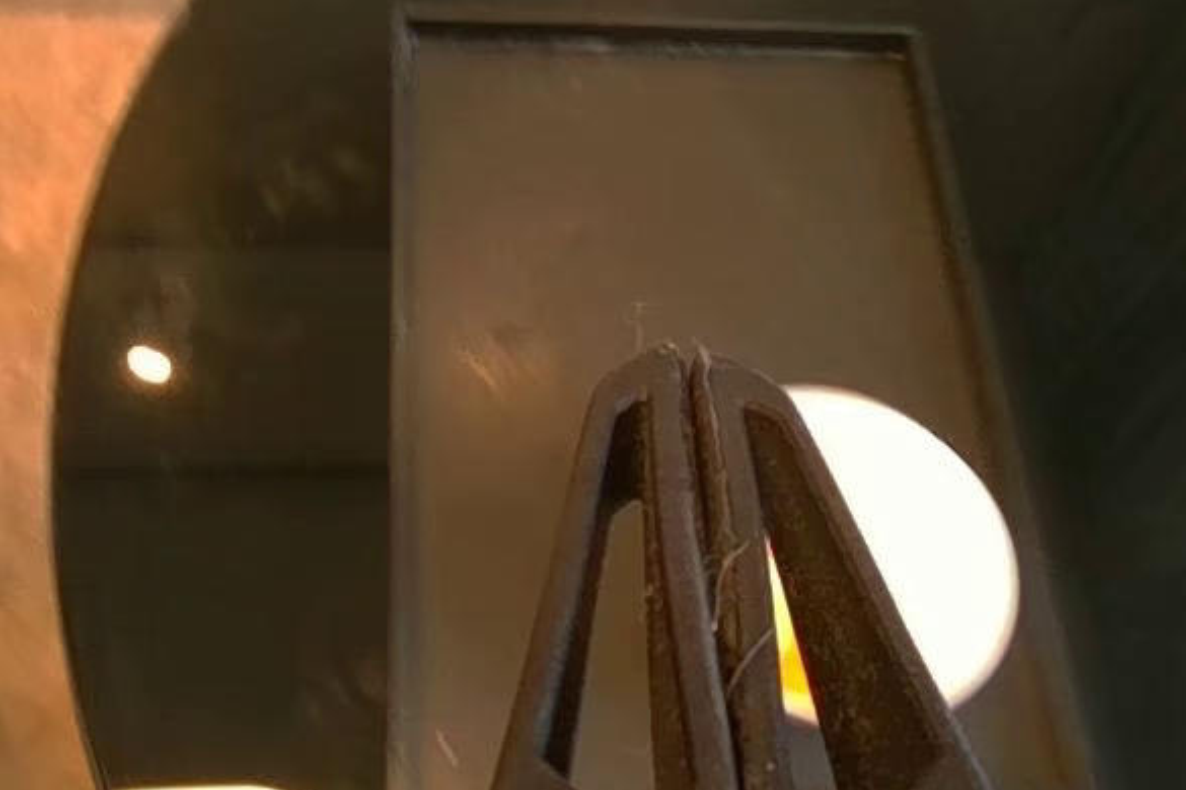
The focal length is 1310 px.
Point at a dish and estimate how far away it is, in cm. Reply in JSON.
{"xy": [929, 554], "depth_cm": 44.8}
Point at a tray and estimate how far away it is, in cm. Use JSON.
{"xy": [582, 229], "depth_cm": 55.4}
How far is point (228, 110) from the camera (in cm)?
56.9
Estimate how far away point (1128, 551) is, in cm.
51.2
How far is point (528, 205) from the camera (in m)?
0.557
